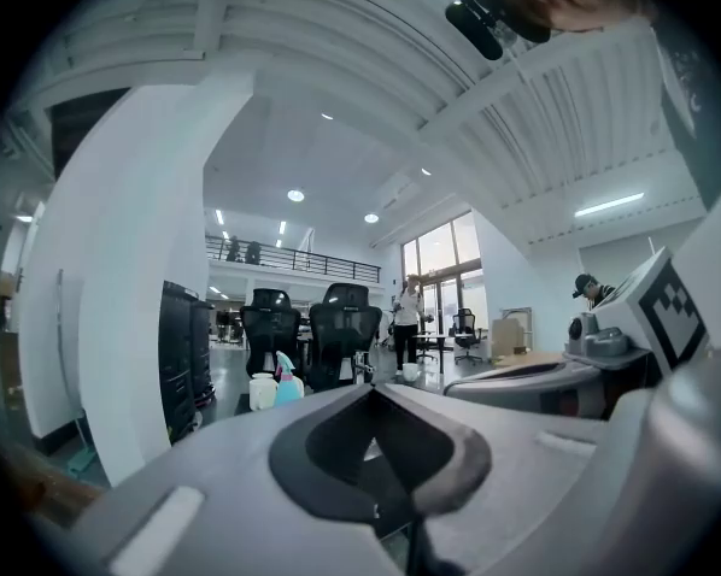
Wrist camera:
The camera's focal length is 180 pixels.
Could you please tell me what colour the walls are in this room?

The walls are white.

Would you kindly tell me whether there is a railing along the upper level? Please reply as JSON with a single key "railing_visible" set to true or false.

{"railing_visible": true}

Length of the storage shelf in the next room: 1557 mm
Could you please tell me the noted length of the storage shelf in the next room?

The storage shelf in the next room is noted as 1557 mm long.

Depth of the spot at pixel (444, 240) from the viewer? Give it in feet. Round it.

18 ft.

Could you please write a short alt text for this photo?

A fisheye view past a gripper into a bright, high-ceilinged office with chairs, people and tall windows.

